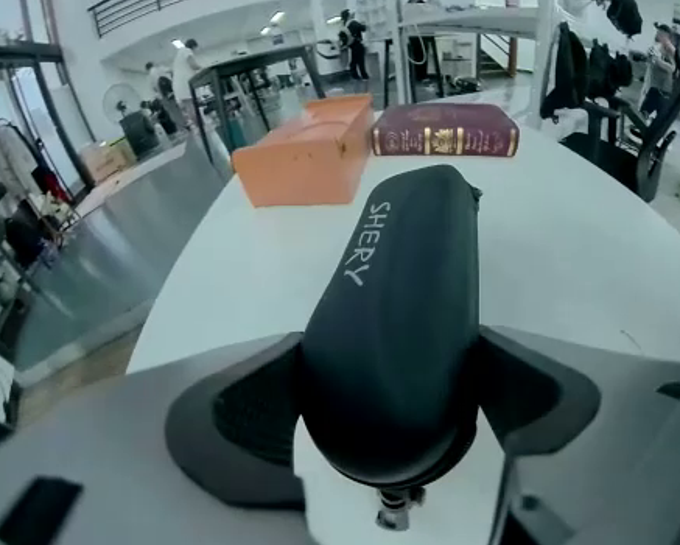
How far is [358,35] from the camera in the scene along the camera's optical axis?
9.537 ft

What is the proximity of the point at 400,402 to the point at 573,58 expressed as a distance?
2.501 feet

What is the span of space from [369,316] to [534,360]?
64 mm

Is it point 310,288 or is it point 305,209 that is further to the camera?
point 305,209

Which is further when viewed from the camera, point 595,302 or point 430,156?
point 430,156

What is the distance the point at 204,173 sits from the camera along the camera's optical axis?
1940mm

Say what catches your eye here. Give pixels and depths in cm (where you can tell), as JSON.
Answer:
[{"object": "orange box", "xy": [305, 158], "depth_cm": 23.9}, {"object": "dark red book", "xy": [445, 133], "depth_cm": 27.4}, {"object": "black glasses case", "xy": [399, 295]}]

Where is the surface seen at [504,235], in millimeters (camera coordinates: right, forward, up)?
(150, 181, 28)

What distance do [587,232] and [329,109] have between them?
0.404 meters

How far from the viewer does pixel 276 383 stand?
9.5 centimetres

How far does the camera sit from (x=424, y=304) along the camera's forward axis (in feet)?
0.318

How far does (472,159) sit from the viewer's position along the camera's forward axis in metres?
0.276

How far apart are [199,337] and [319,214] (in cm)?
17.3

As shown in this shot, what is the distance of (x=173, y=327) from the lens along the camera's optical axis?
20.8 cm

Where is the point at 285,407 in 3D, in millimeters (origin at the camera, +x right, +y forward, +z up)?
(-25, 102, -59)

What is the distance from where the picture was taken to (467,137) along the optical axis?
0.266m

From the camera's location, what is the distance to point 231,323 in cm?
19.8

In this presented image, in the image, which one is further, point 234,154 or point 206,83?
point 206,83
